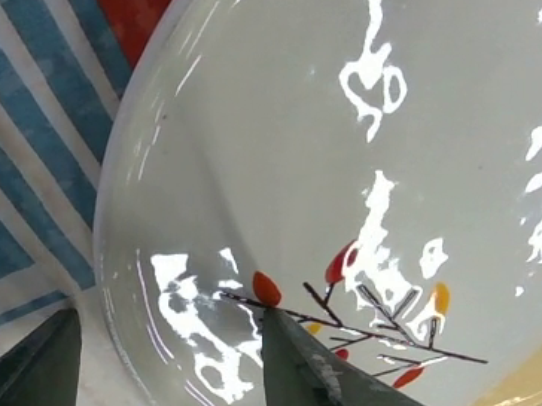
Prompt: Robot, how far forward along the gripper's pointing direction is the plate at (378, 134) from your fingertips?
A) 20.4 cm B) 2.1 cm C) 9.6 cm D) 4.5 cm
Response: B)

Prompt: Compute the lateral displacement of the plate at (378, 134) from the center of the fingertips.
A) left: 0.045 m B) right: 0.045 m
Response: B)

